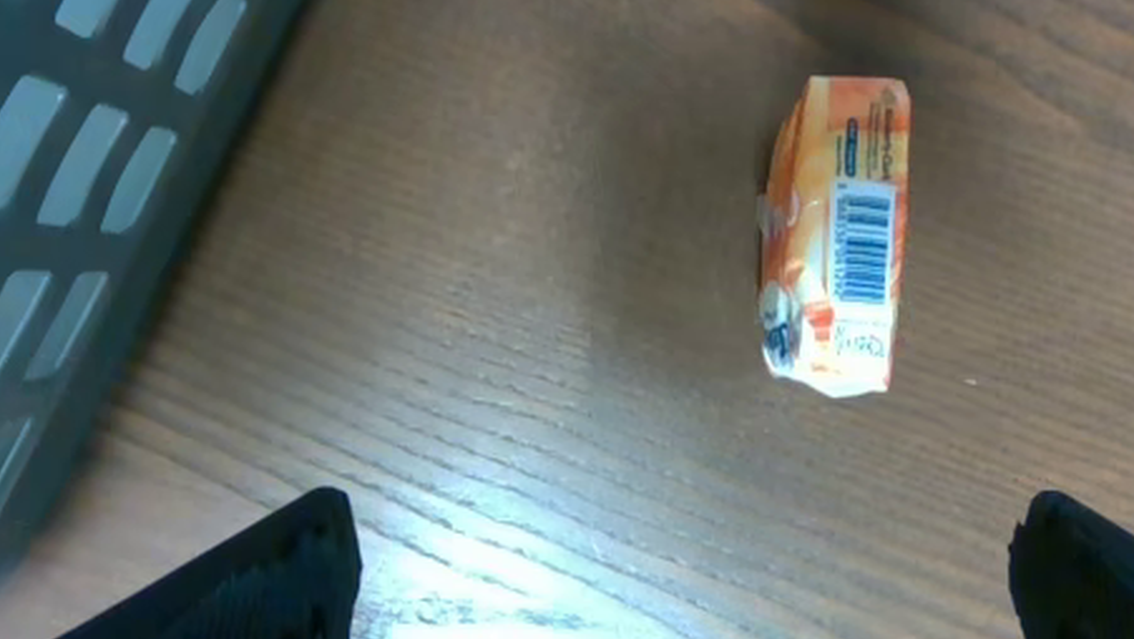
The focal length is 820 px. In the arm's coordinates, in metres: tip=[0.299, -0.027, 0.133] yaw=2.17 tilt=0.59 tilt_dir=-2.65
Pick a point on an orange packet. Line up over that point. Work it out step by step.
Orange packet: at (833, 207)
Where the gripper would land: (640, 424)
Offset right in the picture ≈ 0.044 m
Offset up in the picture ≈ 0.056 m
Picture right, in the arm's axes = (cos(yaw), sin(yaw)) = (cos(2.17), sin(2.17)) = (-0.564, 0.826)
Picture up, in the arm's axes = (-sin(yaw), cos(yaw)) = (-0.826, -0.564)
Move = offset right × picture right + offset up × picture up = 0.044 × (-0.564, 0.826) + 0.056 × (-0.826, -0.564) = (-0.071, 0.005) m
Target = tip + move = (0.299, -0.027) + (-0.071, 0.005) = (0.228, -0.022) m
Length of the move = √((-0.071)² + 0.005²) = 0.071 m
Lined up before moving (within 0.02 m)? 0.071 ≥ 0.02, so no
